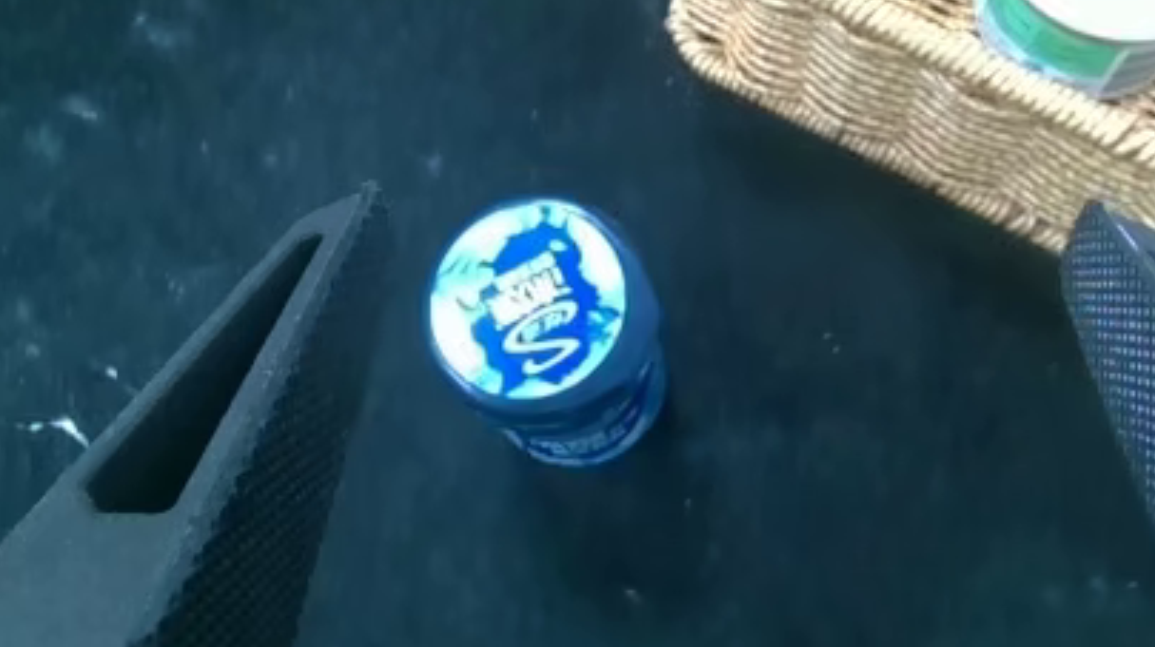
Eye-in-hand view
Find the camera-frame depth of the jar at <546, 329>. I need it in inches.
7.4 inches, roughly.
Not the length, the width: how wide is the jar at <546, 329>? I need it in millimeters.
Somewhere near 44 millimeters.
